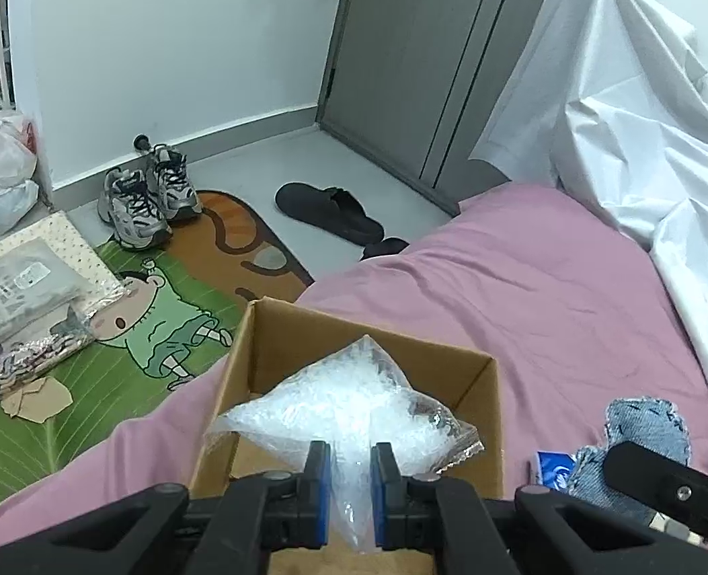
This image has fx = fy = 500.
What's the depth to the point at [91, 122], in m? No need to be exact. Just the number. 1.04
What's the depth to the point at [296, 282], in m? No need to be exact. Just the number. 1.08
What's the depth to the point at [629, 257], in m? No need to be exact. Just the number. 0.57
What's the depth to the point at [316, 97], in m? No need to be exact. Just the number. 1.58
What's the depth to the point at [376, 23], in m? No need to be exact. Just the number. 1.32
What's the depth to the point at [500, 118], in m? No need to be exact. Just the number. 0.80
